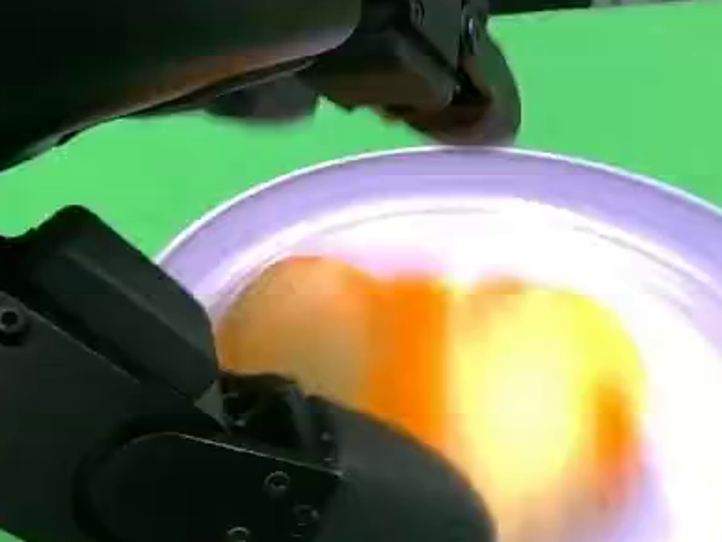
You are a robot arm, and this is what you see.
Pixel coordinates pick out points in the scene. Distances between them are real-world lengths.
distance from pixel 120,433 to pixel 222,282 is roughly six inches
Pixel 36,446 is at a depth of three inches.
The z-distance from the camera to pixel 428,237 is ten inches.
Between pixel 36,427 and pixel 112,198, the one closer to the camera is pixel 36,427.
The photo places pixel 60,351 at a depth of three inches.
In camera coordinates, pixel 222,282 has a depth of nine inches.
